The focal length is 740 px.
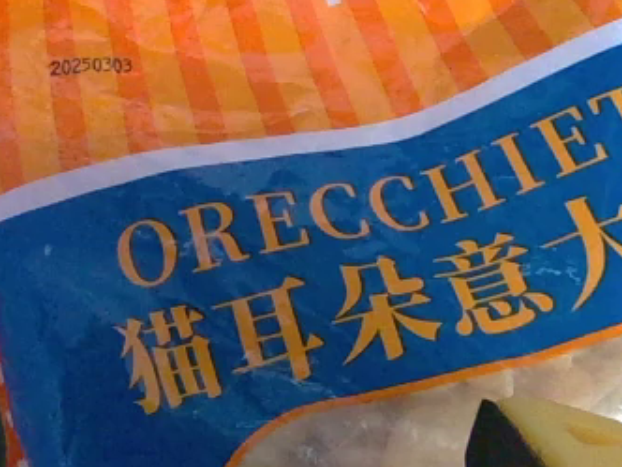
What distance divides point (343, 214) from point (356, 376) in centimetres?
2.6

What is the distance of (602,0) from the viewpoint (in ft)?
0.447

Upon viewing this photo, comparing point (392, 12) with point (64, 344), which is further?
point (392, 12)

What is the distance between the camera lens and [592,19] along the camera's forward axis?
0.135 m

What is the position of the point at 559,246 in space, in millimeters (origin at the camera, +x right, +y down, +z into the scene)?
(39, 2, 123)

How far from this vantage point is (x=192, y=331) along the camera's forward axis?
122 mm

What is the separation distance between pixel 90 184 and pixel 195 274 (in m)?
0.025

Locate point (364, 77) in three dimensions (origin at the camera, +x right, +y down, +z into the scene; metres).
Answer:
(0.010, -0.031, 0.144)

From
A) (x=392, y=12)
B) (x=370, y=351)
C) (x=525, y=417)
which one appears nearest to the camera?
(x=525, y=417)

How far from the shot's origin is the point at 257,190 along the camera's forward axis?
0.128 m

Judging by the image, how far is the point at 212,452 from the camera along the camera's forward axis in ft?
0.398

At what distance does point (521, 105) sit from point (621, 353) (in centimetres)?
4.5

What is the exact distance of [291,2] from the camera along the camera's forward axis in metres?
0.151

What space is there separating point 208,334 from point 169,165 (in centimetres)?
3.0

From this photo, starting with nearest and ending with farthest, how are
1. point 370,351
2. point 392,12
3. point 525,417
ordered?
point 525,417 → point 370,351 → point 392,12

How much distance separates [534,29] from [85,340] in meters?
0.099

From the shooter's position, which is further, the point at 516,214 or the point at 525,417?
the point at 516,214

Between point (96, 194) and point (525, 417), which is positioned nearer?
point (525, 417)

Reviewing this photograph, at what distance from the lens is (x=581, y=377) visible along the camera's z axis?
0.428 ft

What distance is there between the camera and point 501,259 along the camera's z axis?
126 millimetres

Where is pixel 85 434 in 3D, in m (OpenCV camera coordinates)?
(-0.037, 0.033, 0.122)

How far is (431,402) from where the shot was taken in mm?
125
